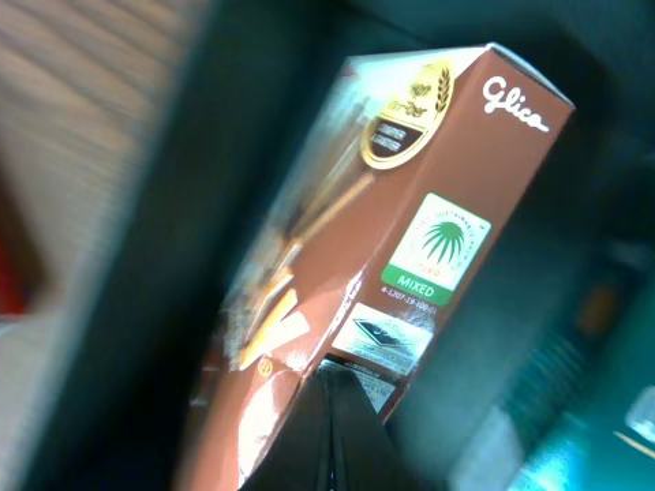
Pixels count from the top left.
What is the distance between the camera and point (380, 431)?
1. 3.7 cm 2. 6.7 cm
2.
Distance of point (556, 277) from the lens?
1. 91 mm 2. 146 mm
2.
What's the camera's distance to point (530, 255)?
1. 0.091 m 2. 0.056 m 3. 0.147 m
3.
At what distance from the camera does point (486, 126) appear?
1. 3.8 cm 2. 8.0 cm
2.
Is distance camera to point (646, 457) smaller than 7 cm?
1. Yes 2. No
2.
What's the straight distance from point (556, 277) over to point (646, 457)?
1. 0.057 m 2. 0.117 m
1.
